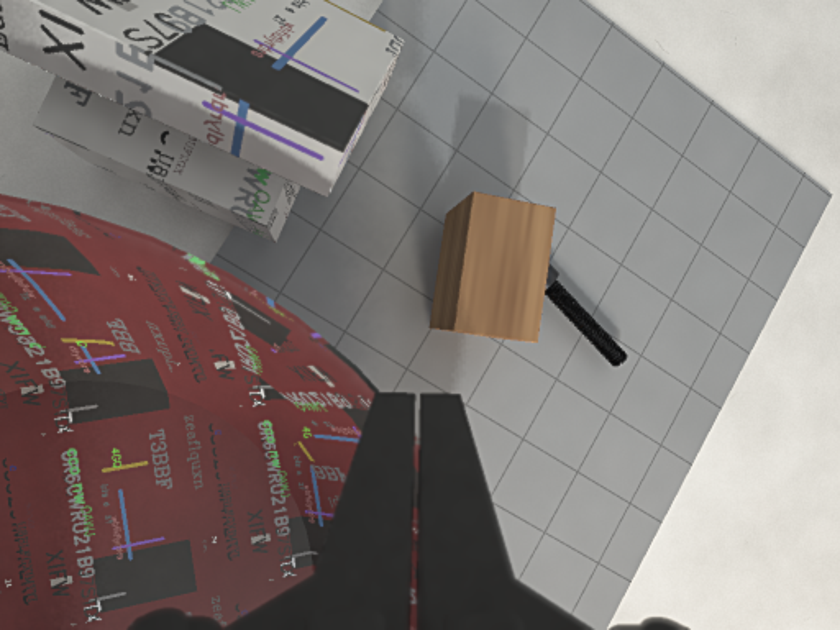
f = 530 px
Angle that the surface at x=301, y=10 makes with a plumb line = 49 deg
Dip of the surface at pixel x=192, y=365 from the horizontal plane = 49 deg
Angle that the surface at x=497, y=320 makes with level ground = 0 deg
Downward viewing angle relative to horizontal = 79 deg
